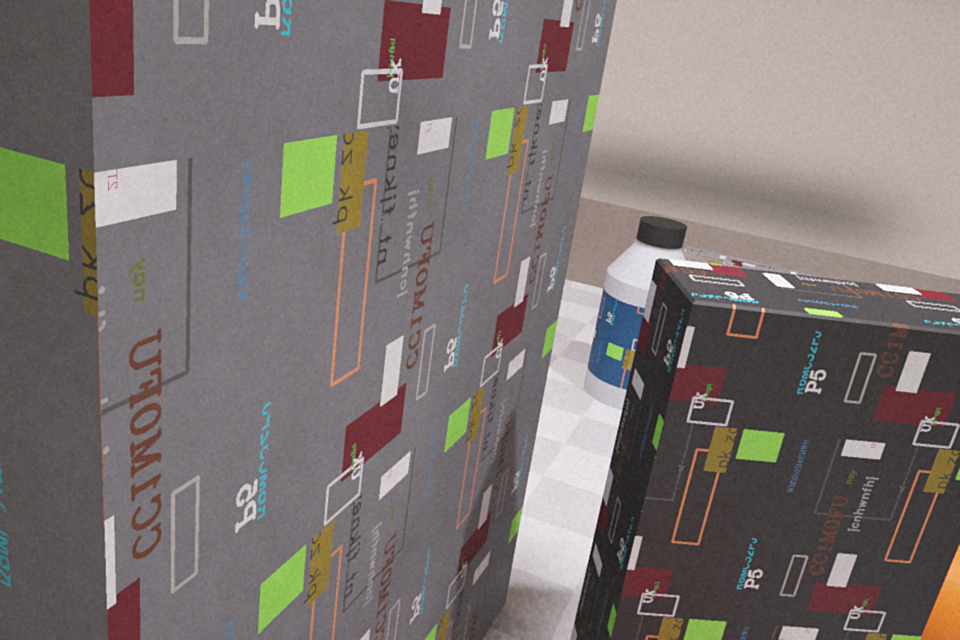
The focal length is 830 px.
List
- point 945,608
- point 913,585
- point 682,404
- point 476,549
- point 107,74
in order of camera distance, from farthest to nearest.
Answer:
point 945,608
point 476,549
point 913,585
point 682,404
point 107,74

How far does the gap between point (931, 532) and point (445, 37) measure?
0.19 m

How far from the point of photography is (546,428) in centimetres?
50.7

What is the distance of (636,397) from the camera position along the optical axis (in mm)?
242

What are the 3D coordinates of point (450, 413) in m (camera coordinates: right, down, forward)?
(-0.008, 0.025, 0.224)

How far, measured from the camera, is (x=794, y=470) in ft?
0.73

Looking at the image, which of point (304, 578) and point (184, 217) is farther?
point (304, 578)

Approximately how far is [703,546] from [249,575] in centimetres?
13.4

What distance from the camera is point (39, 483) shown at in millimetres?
113

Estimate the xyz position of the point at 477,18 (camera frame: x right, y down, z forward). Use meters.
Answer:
(-0.001, -0.063, 0.174)

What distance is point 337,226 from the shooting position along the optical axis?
14.4 centimetres

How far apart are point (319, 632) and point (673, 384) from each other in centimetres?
10.4

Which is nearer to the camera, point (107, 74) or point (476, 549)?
point (107, 74)

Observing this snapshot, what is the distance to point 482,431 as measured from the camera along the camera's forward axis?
0.839ft

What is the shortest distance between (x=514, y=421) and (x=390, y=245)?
0.14 meters

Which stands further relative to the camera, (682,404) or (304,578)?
(682,404)

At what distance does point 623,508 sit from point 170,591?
0.482 ft

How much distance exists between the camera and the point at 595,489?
45.0 cm

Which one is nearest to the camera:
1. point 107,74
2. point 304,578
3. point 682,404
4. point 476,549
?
point 107,74

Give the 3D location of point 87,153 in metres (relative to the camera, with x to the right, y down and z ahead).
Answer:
(-0.044, -0.019, 0.092)

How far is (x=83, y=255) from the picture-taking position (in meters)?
0.10

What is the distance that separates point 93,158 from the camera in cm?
9.2

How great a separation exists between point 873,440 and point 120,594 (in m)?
0.19
